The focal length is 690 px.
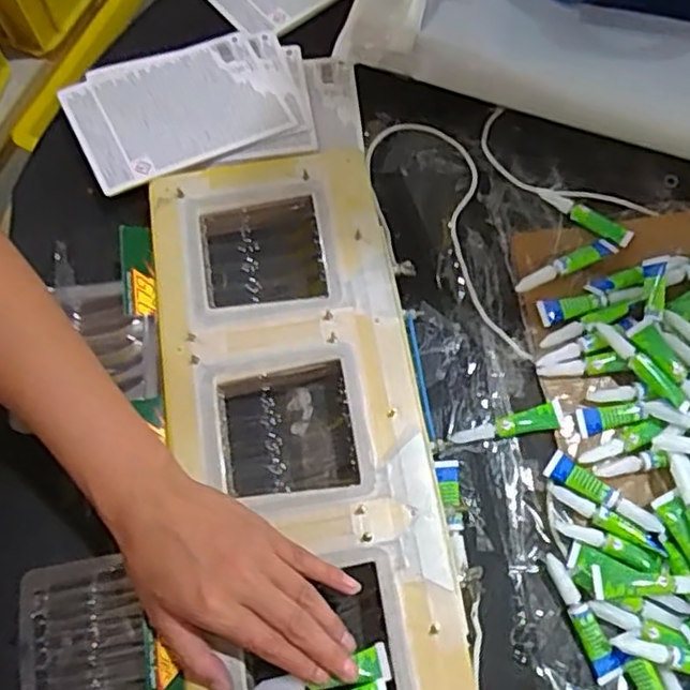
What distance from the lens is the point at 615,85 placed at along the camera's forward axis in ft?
1.69

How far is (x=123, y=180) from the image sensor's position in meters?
0.55

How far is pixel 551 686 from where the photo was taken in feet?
1.44

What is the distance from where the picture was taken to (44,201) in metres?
0.57

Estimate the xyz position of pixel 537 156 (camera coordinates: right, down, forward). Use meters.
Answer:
(0.160, -0.157, 0.578)

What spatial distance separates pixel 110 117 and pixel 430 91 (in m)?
0.27

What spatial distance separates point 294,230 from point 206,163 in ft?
0.32

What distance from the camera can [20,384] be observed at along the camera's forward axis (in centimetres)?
39.6

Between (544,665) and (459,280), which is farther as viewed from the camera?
(459,280)

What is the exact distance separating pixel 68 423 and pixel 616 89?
0.45 meters

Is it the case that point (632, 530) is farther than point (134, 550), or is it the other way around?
point (632, 530)

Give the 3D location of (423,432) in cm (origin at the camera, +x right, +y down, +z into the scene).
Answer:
(5.3, 5.8, 46.3)

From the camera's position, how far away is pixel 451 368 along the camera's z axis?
51.5 centimetres

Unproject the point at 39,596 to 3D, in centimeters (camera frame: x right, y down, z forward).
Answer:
(-19.9, 16.4, 45.2)

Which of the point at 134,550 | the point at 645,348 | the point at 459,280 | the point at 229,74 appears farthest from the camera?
the point at 229,74

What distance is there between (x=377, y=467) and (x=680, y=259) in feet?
0.93

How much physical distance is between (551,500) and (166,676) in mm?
269

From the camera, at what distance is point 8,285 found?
1.300 ft

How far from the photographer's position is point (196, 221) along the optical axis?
521mm

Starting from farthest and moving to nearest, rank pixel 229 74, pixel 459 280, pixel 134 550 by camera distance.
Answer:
pixel 229 74 > pixel 459 280 > pixel 134 550

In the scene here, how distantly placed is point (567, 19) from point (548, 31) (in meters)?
0.02

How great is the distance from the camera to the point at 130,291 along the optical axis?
1.629 feet

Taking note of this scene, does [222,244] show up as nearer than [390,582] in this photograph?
No
